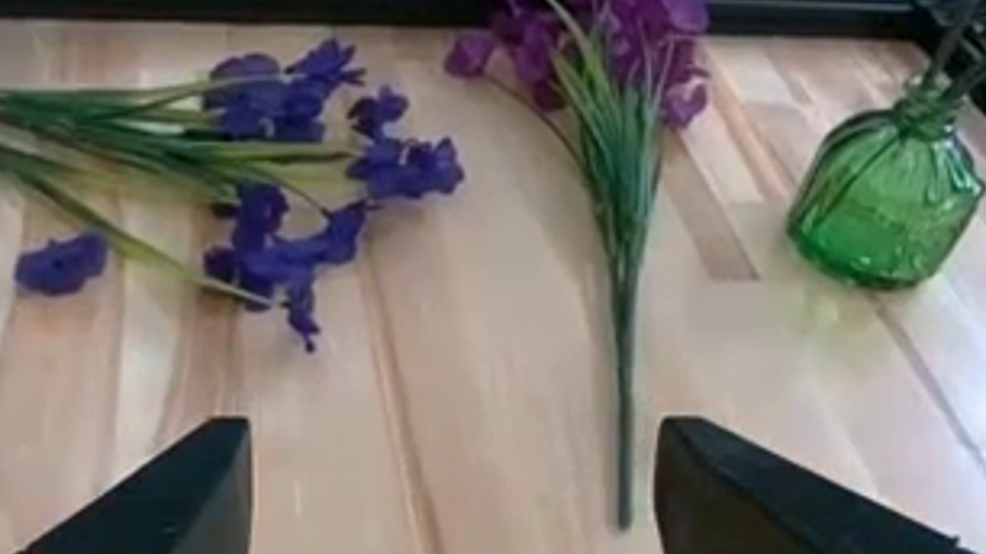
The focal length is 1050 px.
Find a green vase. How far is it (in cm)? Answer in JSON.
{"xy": [890, 191], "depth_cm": 42.7}
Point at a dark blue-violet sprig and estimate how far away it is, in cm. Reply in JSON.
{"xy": [597, 46], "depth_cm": 50.7}
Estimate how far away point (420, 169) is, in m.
0.447
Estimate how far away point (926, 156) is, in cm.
42.2
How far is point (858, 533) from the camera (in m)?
0.078
